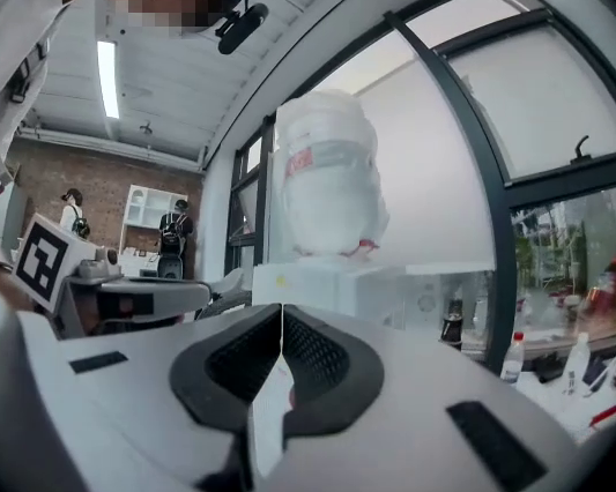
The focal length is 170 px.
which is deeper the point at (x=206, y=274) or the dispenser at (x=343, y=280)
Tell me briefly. The point at (x=206, y=274), I'd say.
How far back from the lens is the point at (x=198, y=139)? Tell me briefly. 231 centimeters.
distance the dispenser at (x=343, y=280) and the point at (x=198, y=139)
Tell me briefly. It comes to 337 centimeters.
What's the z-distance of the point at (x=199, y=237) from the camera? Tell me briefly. Its depth is about 269 centimeters.
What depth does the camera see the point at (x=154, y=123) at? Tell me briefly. Estimated at 169 centimeters.
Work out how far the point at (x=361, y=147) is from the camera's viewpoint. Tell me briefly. About 36 centimeters from the camera.
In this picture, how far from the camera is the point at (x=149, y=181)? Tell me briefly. 225 centimeters from the camera.
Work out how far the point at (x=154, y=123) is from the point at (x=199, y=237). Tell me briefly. Estimated: 208 centimeters.
